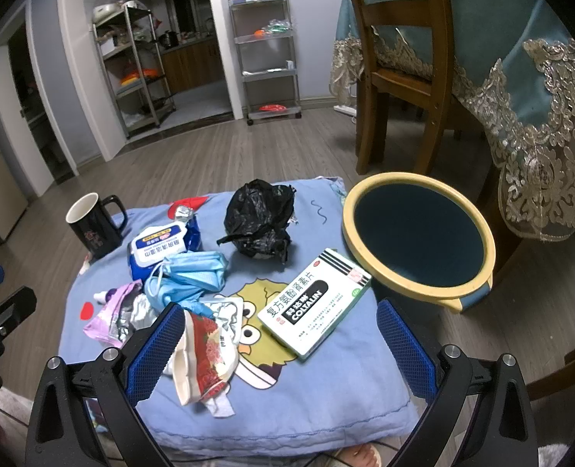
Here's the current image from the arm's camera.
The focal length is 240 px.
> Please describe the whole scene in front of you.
A cloth mat with a cartoon design lies on a wood-look floor, holding a mug, boxes, wrappers and crumpled plastic bags. An open round bin stands to the right of the mat, near a wooden chair and a table with a lacy cloth. Metal shelving units stand in the background, and my gripper's two dark pads show at the bottom.
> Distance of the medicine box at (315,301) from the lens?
approx. 25.6 centimetres
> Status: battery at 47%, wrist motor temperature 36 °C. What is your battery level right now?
My battery is at 47%.
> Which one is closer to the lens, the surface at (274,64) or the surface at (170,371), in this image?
the surface at (170,371)
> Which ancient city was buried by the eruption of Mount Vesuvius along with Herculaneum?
Pompeii
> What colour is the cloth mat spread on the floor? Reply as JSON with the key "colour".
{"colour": "blue"}
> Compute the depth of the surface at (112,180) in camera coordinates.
approx. 116.5 centimetres
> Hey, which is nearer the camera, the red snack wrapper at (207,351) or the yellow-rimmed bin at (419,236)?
the red snack wrapper
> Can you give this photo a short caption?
Assorted items on a floor mat
